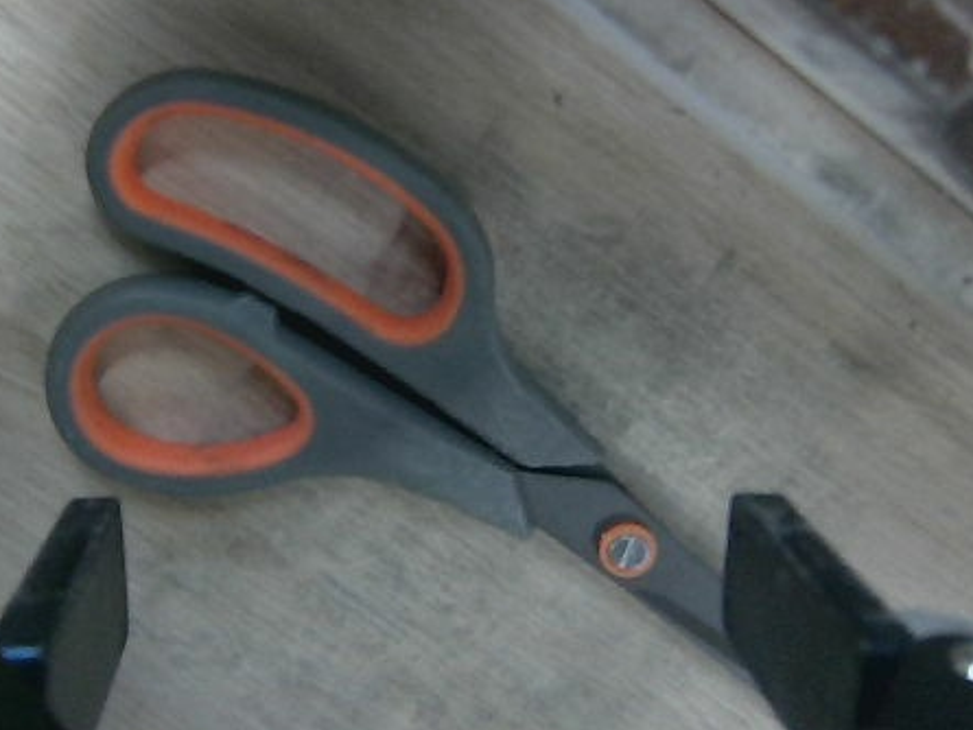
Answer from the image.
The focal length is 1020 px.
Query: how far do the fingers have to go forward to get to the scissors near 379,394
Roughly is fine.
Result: The approach depth from the fingertips to the scissors near 379,394 is about 0.02 m.
